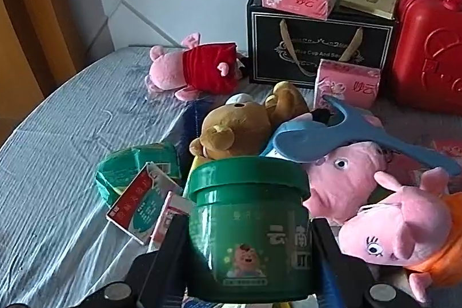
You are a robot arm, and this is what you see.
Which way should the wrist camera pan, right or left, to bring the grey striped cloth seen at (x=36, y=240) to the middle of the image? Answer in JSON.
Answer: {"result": "left"}
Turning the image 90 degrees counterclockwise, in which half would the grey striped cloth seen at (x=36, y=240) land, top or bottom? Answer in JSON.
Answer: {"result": "bottom"}
